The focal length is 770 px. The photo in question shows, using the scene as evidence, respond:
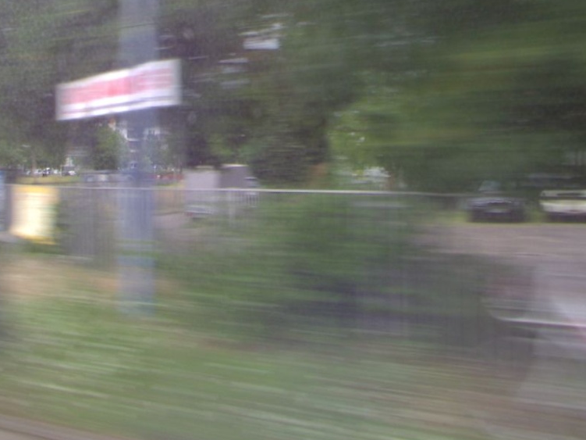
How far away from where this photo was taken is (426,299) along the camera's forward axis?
6181 mm

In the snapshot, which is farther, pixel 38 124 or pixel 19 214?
pixel 19 214

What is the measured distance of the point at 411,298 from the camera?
608 cm

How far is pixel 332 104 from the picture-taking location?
5599mm

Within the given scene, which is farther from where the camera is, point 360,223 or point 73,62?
point 73,62

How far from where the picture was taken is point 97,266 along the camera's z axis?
30.6 ft

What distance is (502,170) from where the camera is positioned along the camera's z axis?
408 centimetres

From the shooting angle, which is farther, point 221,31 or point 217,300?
point 221,31

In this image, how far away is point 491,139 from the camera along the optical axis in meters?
4.24

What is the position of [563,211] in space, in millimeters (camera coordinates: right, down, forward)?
(1402, -50, 4246)

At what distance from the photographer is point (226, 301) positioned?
5.87 metres

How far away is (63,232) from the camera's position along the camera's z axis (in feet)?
34.5

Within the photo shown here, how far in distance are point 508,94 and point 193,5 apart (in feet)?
15.6

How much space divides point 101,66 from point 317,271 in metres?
4.24

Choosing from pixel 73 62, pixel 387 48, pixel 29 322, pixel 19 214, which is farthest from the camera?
pixel 19 214

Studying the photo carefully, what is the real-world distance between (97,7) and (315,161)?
15496 millimetres

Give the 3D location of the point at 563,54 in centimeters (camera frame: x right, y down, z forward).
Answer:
(139, -83, 416)

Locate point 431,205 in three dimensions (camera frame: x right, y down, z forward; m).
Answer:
(0.89, -0.10, 5.17)

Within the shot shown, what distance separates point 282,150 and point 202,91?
13.9 m

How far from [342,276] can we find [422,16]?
214 cm

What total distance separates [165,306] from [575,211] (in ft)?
11.6

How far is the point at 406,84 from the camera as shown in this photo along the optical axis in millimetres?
5513

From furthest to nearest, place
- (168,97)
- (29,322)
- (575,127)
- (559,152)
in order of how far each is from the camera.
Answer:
(168,97), (29,322), (575,127), (559,152)
